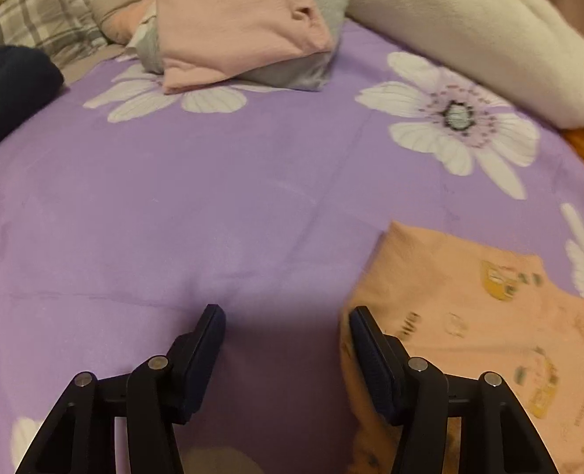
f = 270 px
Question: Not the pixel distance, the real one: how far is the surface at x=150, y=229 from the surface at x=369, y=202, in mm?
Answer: ~132 millimetres

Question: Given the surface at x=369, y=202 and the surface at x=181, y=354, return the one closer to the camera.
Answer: the surface at x=181, y=354

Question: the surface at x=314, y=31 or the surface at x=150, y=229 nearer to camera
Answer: the surface at x=150, y=229

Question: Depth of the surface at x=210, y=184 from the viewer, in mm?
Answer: ~161 millimetres

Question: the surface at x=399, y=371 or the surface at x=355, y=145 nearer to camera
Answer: the surface at x=399, y=371

